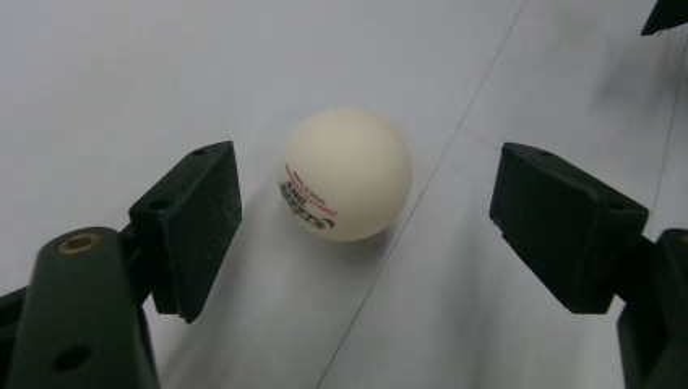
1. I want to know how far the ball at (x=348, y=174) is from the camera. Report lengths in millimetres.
About 89 mm from the camera.
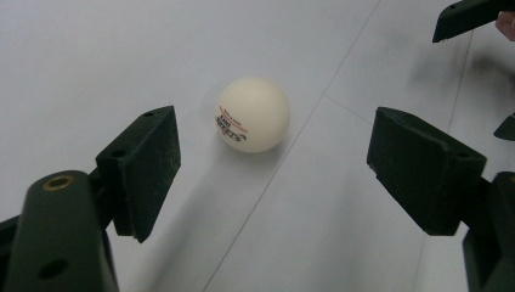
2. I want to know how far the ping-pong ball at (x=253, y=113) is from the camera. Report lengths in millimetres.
About 123 mm from the camera.
